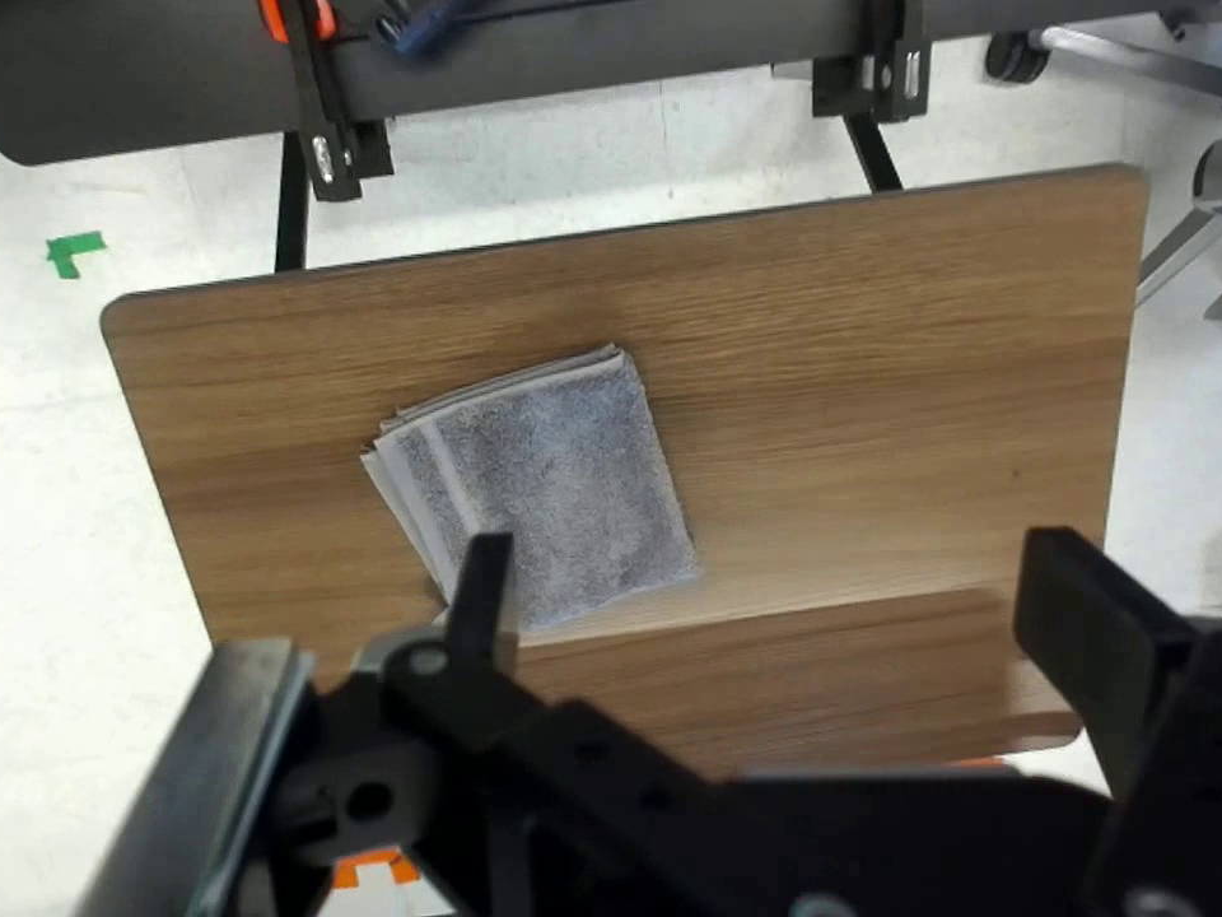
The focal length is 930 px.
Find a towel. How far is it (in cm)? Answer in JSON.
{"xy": [564, 484], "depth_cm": 58.5}
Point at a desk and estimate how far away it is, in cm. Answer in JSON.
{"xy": [882, 371], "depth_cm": 59.4}
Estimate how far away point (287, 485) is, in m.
0.606
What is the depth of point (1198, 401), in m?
1.404
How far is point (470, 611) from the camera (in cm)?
12.7
